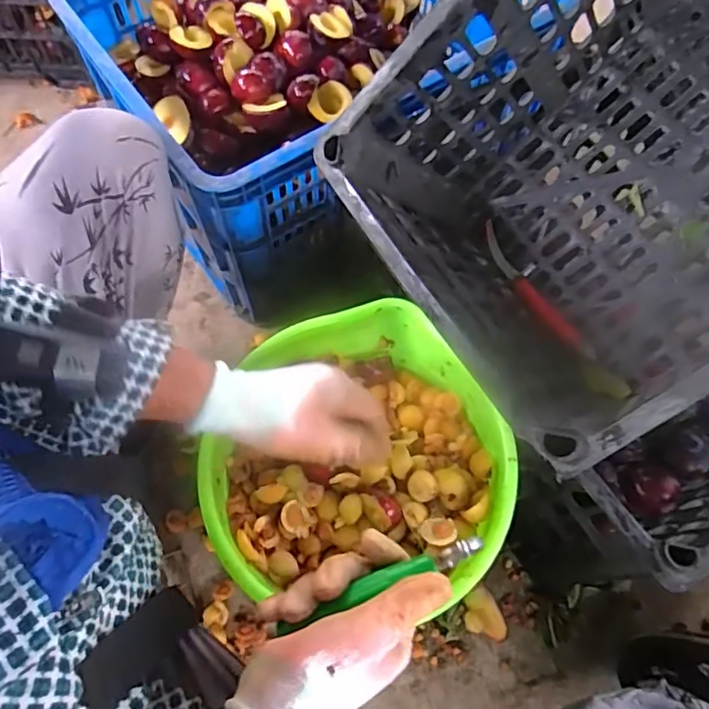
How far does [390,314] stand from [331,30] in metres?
0.392

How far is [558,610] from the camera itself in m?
0.654

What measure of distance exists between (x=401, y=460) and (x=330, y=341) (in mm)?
136

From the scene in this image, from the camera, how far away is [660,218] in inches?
22.61

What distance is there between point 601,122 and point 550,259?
0.152m

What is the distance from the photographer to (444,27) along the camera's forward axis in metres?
0.425

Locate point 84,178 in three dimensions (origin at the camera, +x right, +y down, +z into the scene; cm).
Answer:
(-21.9, -14.3, 45.0)

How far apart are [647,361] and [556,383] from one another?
6.00 inches

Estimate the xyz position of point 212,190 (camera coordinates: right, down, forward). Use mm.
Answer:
(-134, -155, 524)

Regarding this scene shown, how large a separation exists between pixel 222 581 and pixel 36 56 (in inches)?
35.38

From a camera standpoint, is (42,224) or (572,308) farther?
(572,308)

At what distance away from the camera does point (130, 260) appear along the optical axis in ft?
1.526

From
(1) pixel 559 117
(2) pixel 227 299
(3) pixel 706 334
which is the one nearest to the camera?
(3) pixel 706 334

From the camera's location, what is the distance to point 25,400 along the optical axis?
0.333 m

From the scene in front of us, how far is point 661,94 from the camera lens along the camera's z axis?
0.566 metres

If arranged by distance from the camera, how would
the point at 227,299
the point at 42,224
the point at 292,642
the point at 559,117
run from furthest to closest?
1. the point at 227,299
2. the point at 559,117
3. the point at 42,224
4. the point at 292,642

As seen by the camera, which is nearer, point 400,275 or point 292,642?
point 292,642

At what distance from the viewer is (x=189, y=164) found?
20.59 inches

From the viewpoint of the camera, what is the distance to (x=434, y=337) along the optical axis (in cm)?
53.0

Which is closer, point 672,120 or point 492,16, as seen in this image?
point 492,16

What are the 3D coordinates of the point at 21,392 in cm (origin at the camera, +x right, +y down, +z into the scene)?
(-19.9, 2.3, 33.1)

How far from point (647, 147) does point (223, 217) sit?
0.445 meters

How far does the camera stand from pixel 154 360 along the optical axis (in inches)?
13.88
